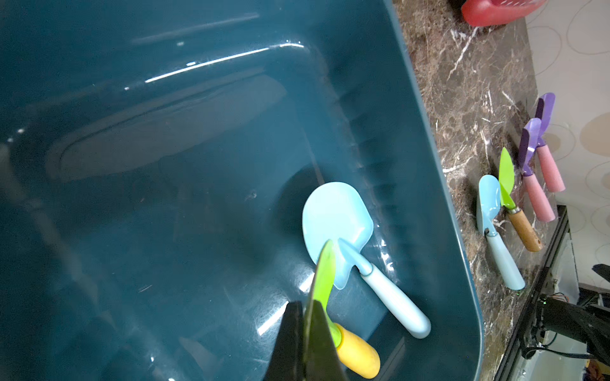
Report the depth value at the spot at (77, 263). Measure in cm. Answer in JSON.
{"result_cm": 11.8}
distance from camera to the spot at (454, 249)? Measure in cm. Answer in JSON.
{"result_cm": 18.7}
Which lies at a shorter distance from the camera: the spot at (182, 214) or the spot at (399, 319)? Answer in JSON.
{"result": "spot at (182, 214)"}
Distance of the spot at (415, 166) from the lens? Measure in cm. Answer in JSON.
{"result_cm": 17.7}
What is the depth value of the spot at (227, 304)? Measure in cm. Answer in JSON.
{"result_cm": 15.6}
